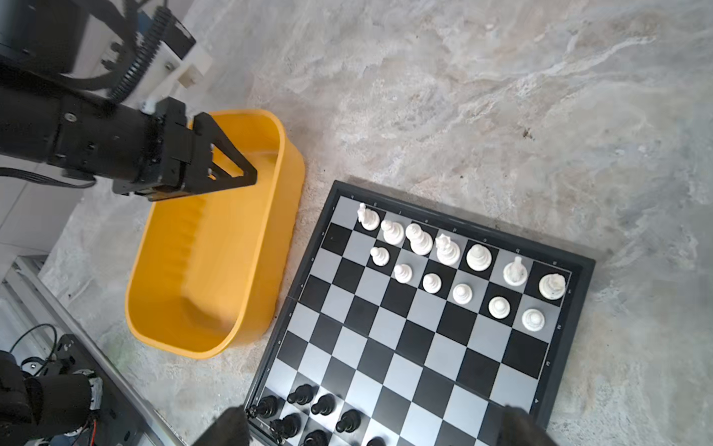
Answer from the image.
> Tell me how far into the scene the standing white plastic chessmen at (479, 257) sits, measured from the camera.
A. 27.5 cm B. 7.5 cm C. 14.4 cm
A. 27.5 cm
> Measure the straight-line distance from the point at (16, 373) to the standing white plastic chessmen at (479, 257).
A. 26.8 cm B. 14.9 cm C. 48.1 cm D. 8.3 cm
C. 48.1 cm
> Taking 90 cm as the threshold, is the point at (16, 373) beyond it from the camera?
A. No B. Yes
A. No
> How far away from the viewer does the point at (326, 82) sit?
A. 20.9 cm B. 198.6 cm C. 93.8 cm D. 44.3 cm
D. 44.3 cm
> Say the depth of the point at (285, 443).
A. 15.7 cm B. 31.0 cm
B. 31.0 cm
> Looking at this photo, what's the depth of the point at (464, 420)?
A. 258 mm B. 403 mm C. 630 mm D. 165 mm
A. 258 mm
